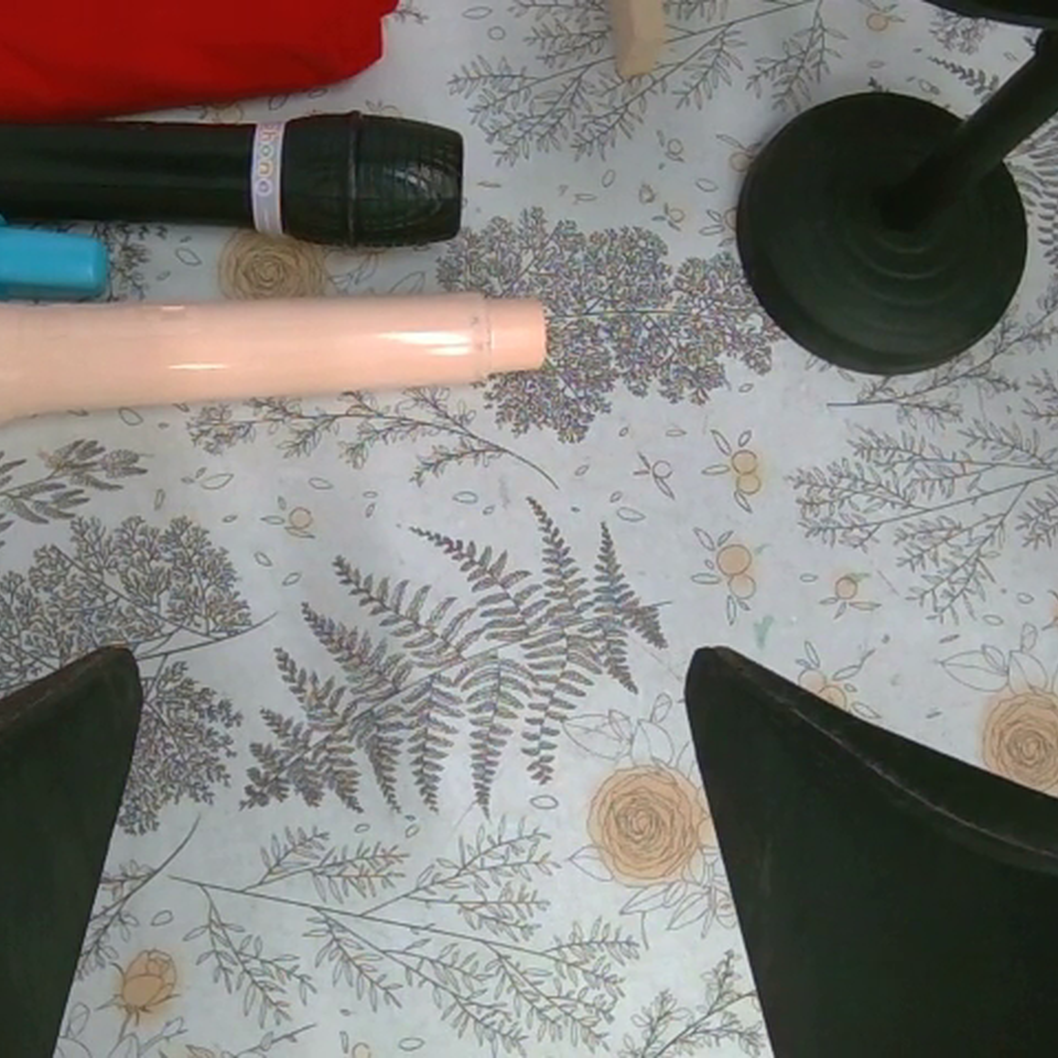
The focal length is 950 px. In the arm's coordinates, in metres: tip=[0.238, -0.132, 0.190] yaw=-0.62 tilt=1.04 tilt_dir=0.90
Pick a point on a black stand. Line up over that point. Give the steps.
Black stand: pixel (878, 199)
Where the gripper would land: (380, 681)
Offset right in the image ≈ 0.180 m
Offset up in the image ≈ 0.174 m
Image right, in the arm's axes = (cos(yaw), sin(yaw)) = (cos(-0.62), sin(-0.62)) = (0.814, -0.581)
Image up, in the arm's axes = (-sin(yaw), cos(yaw)) = (0.581, 0.814)
Move = offset right × image right + offset up × image up = 0.180 × (0.814, -0.581) + 0.174 × (0.581, 0.814) = (0.248, 0.037) m
Target = tip + move = (0.238, -0.132) + (0.248, 0.037) = (0.486, -0.095) m
Distance to move = √(0.248² + 0.037²) = 0.251 m
Lined up already (within 0.02 m)? 0.251 ≥ 0.02, so no
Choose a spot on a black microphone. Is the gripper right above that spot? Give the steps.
Black microphone: pixel (327, 177)
Where the gripper would land: (380, 681)
Offset right in the image ≈ -0.020 m
Offset up in the image ≈ 0.163 m
Image right, in the arm's axes = (cos(yaw), sin(yaw)) = (cos(-0.62), sin(-0.62)) = (0.814, -0.581)
Image up, in the arm's axes = (-sin(yaw), cos(yaw)) = (0.581, 0.814)
Move = offset right × image right + offset up × image up = -0.020 × (0.814, -0.581) + 0.163 × (0.581, 0.814) = (0.078, 0.144) m
Target = tip + move = (0.238, -0.132) + (0.078, 0.144) = (0.316, 0.012) m
Distance to move = √(0.078² + 0.144²) = 0.164 m
Lined up (within 0.02 m)? 0.164 ≥ 0.02, so no
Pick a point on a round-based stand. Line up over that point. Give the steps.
Round-based stand: pixel (884, 296)
Where the gripper would land: (380, 681)
Offset right in the image ≈ 0.181 m
Offset up in the image ≈ 0.138 m
Image right, in the arm's axes = (cos(yaw), sin(yaw)) = (cos(-0.62), sin(-0.62)) = (0.814, -0.581)
Image up, in the arm's axes = (-sin(yaw), cos(yaw)) = (0.581, 0.814)
Move = offset right × image right + offset up × image up = 0.181 × (0.814, -0.581) + 0.138 × (0.581, 0.814) = (0.228, 0.007) m
Target = tip + move = (0.238, -0.132) + (0.228, 0.007) = (0.466, -0.125) m
Distance to move = √(0.228² + 0.007²) = 0.228 m
Lined up already (within 0.02 m)? 0.228 ≥ 0.02, so no
